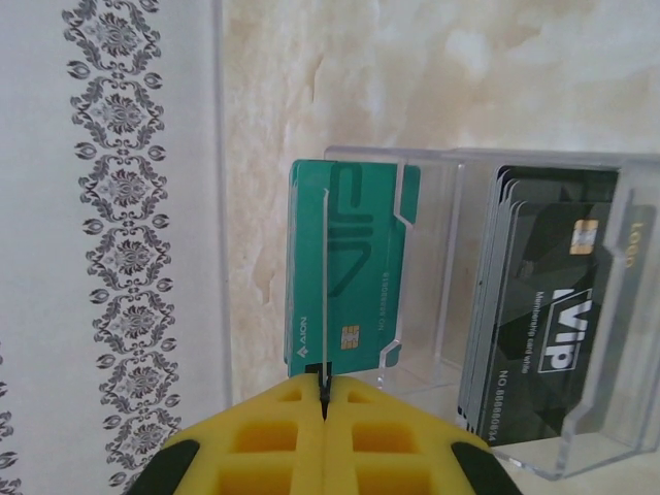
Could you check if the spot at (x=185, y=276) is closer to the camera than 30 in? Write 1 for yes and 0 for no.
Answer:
1
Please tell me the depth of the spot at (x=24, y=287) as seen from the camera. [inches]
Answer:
12.0 in
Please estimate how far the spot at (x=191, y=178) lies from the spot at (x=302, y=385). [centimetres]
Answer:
32.6 cm
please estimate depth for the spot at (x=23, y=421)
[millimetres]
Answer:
318 mm
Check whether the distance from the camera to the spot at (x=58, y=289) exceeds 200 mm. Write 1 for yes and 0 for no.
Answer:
1
